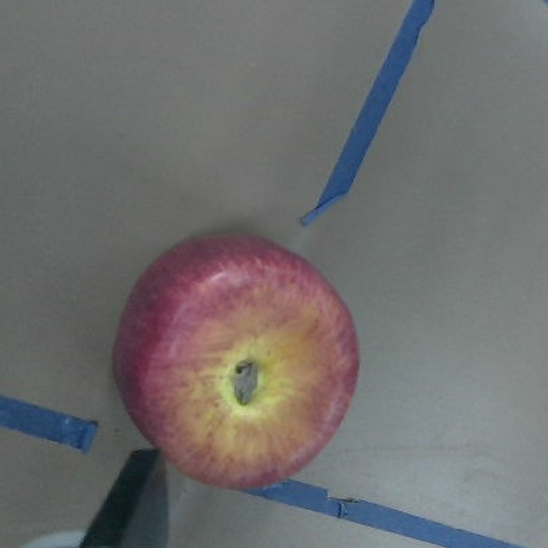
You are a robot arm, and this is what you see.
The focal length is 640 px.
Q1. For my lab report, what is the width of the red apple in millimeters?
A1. 77 mm

